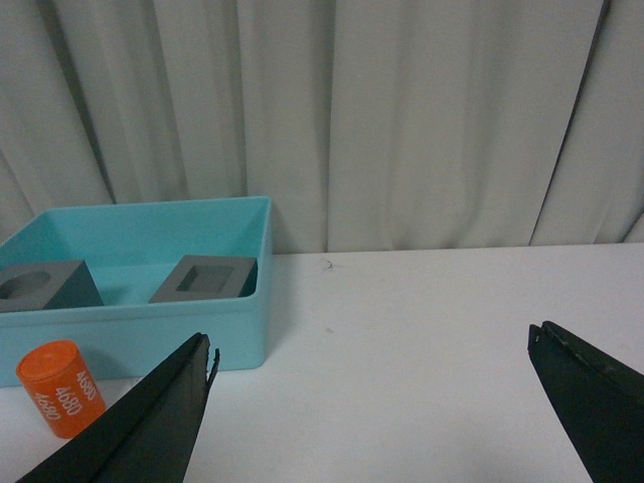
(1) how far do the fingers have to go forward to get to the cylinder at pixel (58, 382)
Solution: around 15.4 cm
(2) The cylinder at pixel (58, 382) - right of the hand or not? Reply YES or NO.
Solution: NO
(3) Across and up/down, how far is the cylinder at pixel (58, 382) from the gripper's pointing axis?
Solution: 23.0 cm left, then 19.7 cm down
